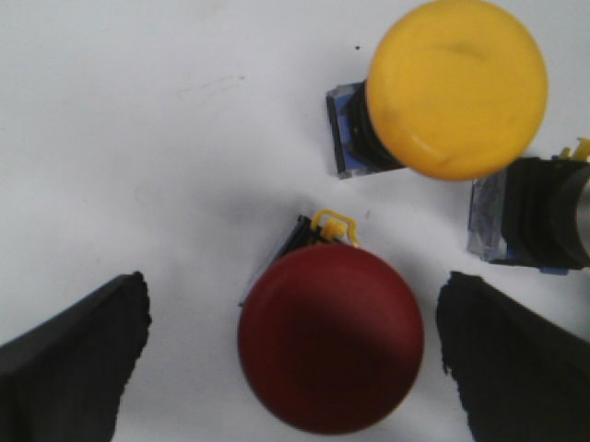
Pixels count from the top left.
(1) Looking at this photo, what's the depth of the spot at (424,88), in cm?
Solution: 9.4 cm
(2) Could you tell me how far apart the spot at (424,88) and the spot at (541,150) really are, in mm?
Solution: 106 mm
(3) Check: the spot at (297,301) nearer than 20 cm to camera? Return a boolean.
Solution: True
